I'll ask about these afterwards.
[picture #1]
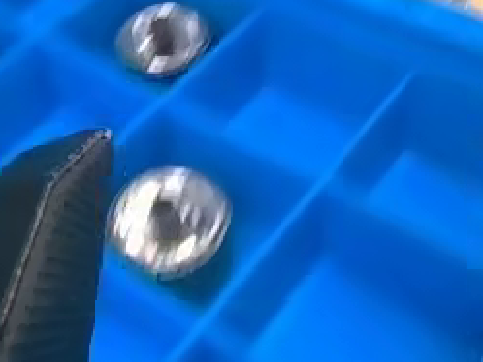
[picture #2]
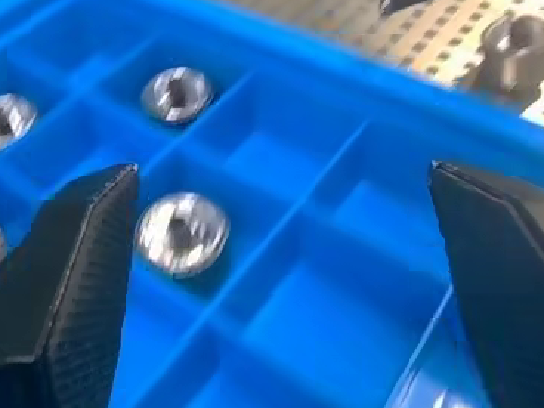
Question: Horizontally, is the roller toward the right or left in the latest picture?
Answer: Left.

